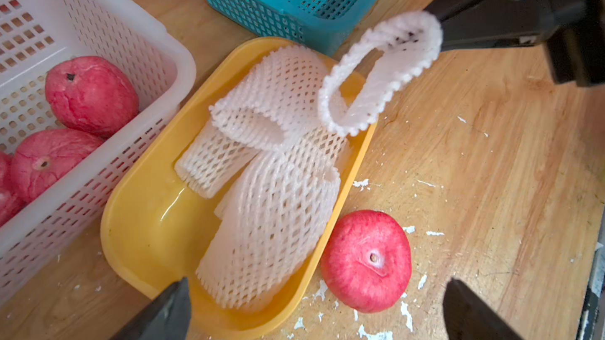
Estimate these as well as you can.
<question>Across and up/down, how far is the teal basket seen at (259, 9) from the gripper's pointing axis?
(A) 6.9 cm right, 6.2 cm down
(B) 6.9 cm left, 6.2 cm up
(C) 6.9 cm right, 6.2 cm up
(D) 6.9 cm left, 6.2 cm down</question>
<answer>(B) 6.9 cm left, 6.2 cm up</answer>
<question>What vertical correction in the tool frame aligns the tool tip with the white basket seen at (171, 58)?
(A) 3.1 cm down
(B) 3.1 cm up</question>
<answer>(B) 3.1 cm up</answer>
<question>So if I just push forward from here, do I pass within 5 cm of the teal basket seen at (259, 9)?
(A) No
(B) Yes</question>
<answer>(A) No</answer>
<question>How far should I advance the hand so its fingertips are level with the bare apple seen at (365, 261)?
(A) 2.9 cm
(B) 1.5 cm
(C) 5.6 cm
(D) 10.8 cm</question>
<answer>(D) 10.8 cm</answer>
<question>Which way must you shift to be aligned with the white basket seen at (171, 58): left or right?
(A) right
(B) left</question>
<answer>(B) left</answer>
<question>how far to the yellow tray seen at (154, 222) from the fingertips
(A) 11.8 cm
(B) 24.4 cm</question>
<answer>(B) 24.4 cm</answer>
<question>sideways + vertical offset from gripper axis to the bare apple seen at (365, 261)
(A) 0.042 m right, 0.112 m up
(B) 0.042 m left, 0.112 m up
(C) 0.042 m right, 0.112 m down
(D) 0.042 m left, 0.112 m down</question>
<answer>(C) 0.042 m right, 0.112 m down</answer>
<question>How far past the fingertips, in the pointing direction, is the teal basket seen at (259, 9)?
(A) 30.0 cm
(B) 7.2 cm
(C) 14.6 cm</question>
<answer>(A) 30.0 cm</answer>
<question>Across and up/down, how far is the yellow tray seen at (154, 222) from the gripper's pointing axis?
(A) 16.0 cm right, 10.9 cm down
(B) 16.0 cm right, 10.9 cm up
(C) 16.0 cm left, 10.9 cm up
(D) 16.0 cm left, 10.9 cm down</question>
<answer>(D) 16.0 cm left, 10.9 cm down</answer>
